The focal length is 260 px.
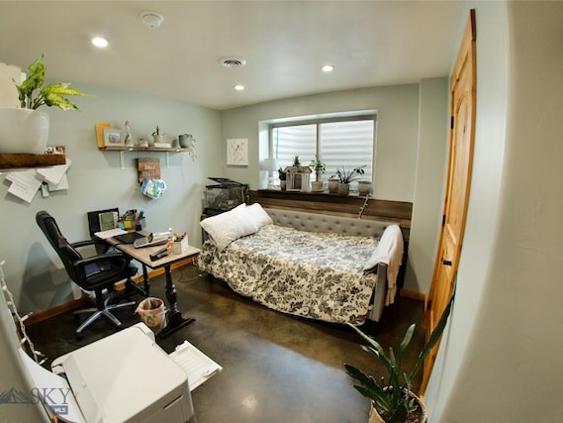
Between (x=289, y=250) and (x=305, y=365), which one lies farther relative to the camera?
(x=289, y=250)

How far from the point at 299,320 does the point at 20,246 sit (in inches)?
111

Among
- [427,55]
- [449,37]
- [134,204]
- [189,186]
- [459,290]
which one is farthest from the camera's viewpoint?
[189,186]

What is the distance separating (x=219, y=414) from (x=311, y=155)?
10.8ft

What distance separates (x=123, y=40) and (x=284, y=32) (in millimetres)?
1105

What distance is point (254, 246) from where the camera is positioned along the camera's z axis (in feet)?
10.2

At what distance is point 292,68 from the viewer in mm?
2413

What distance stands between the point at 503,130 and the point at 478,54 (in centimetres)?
60

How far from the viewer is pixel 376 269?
7.66 ft

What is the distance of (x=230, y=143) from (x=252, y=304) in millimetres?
2691

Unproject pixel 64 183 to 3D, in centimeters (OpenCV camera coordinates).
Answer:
(-228, -29, 262)

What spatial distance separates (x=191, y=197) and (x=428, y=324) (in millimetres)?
3419

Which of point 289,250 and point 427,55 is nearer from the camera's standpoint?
point 427,55

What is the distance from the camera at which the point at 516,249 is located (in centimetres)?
76

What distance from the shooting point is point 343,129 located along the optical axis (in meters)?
3.66

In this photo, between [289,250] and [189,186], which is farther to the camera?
[189,186]

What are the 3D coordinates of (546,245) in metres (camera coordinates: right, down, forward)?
(0.70, 0.09, 0.73)

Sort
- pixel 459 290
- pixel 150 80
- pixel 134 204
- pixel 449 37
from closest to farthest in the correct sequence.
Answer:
pixel 459 290 < pixel 449 37 < pixel 150 80 < pixel 134 204

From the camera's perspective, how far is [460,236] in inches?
51.4

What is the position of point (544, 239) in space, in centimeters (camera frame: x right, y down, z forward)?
(69, 7, 73)

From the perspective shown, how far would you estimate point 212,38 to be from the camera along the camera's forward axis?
1.76 meters

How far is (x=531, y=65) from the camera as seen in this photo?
2.28 feet

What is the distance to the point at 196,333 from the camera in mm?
2405
